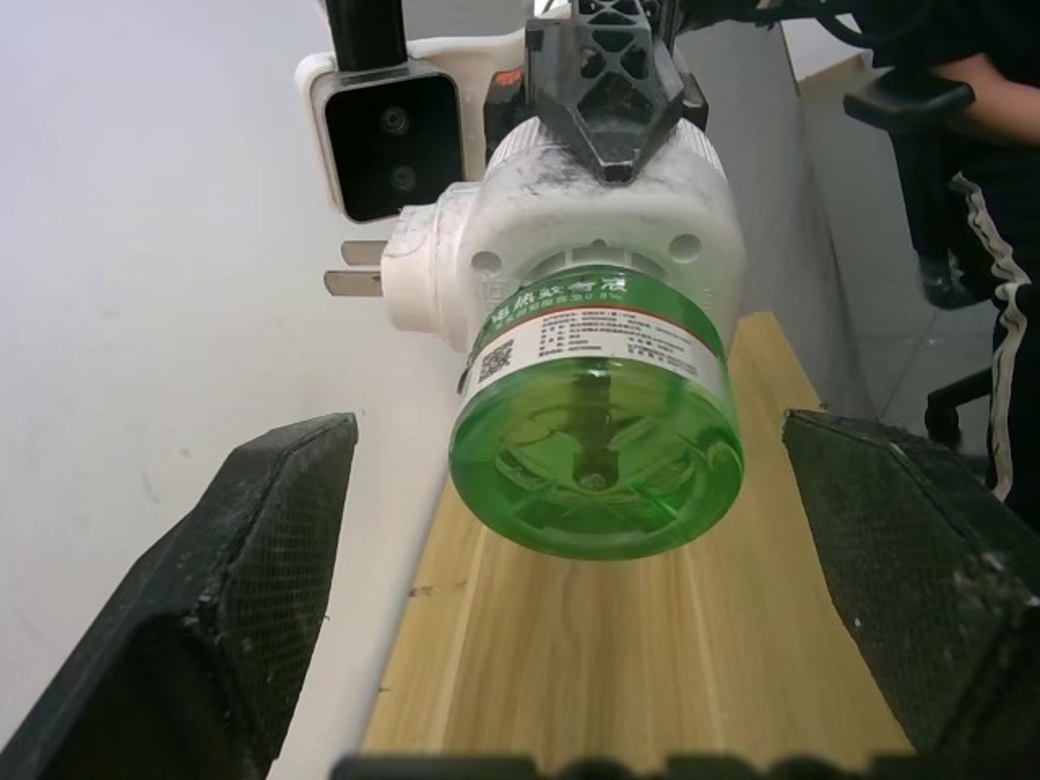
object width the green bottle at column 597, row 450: 4 cm.
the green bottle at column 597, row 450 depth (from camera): 9 cm.
